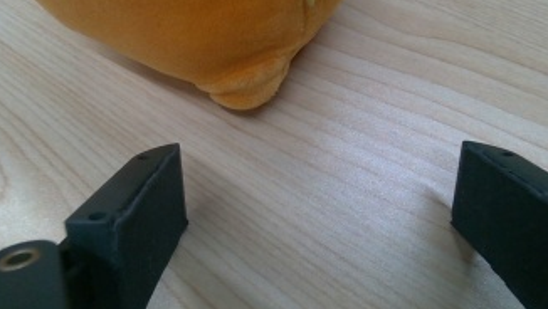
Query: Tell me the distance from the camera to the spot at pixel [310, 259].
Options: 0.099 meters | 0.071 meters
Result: 0.099 meters
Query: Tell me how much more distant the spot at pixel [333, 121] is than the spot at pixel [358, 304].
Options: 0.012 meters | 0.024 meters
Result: 0.024 meters
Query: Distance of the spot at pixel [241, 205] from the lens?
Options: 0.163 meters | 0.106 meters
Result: 0.106 meters
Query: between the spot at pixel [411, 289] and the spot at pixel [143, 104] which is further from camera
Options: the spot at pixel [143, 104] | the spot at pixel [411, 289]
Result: the spot at pixel [143, 104]
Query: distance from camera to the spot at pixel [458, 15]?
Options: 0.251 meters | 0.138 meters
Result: 0.138 meters
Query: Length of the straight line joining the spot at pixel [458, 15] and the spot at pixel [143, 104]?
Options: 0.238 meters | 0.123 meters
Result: 0.123 meters
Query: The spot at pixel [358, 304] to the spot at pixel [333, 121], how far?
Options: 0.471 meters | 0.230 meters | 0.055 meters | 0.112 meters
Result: 0.055 meters
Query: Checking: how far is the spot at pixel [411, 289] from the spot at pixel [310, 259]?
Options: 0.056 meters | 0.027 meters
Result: 0.027 meters
